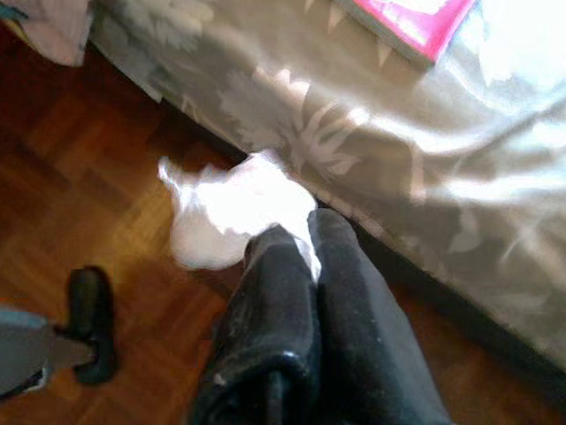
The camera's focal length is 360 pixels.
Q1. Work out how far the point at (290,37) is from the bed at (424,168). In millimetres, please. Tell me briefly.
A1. Somewhere around 145 mm.

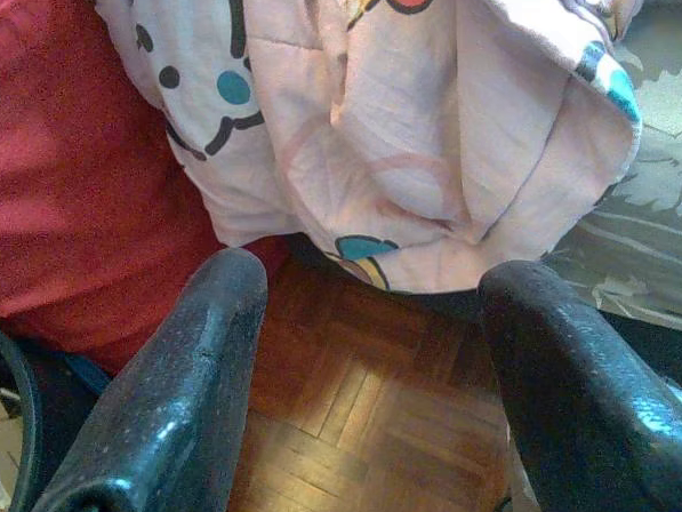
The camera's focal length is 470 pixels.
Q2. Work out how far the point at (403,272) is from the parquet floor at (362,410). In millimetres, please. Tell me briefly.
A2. Somewhere around 269 mm.

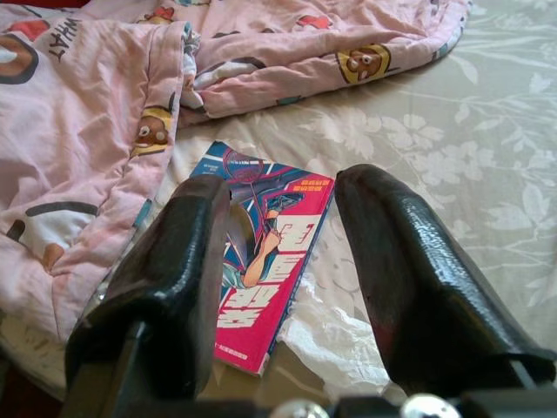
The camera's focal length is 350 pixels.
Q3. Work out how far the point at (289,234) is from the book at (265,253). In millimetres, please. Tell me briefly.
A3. Somewhere around 30 mm.

